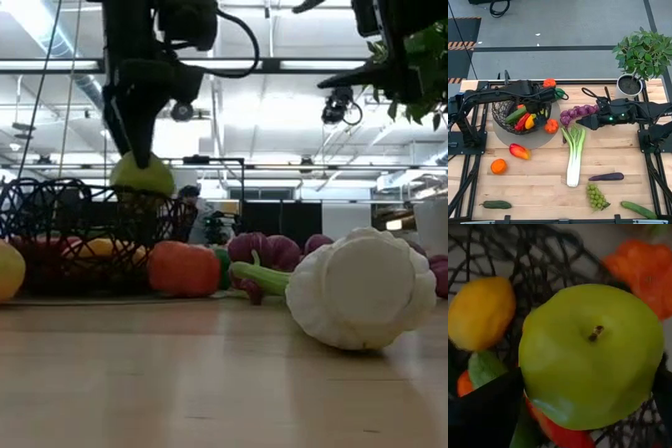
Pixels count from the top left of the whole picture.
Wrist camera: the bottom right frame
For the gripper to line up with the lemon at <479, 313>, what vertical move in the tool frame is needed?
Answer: up 1.1 cm
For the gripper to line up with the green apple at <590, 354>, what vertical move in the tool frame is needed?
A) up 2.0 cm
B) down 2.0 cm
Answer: A)
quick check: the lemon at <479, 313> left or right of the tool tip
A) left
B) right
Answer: A)
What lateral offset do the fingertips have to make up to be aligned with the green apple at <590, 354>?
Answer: left 0.2 cm
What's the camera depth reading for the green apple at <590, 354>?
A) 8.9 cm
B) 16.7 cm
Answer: A)
